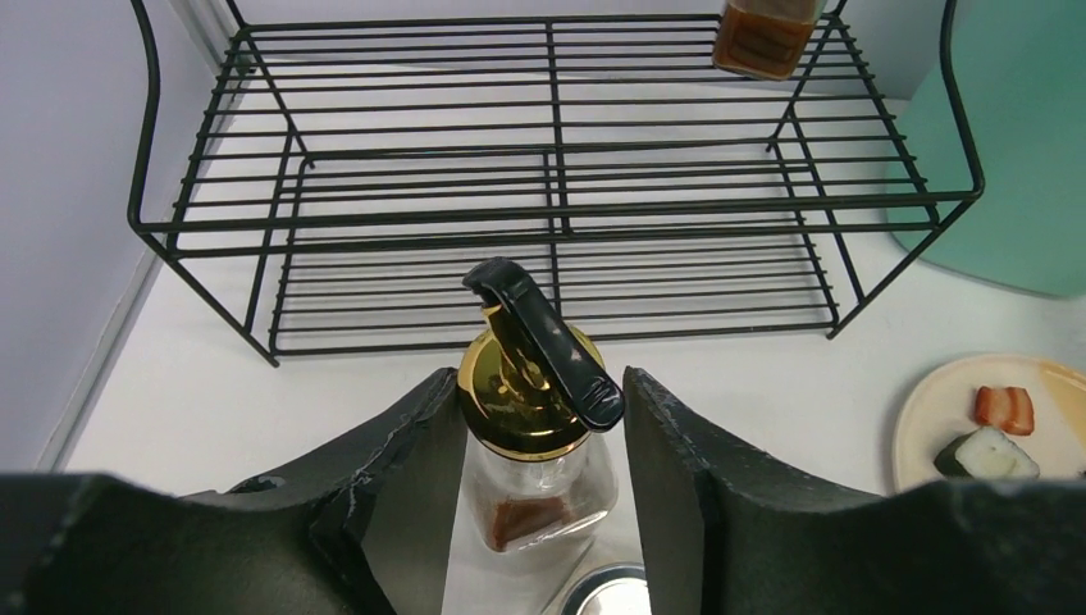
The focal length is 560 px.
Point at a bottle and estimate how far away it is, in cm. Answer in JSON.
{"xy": [752, 58], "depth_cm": 34.7}
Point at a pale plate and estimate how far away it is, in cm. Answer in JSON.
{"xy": [936, 413], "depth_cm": 39.3}
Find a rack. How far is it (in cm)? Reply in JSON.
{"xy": [416, 147], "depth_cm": 50.3}
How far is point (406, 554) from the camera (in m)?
0.087
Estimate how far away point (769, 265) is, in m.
0.459
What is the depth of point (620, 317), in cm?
43.4
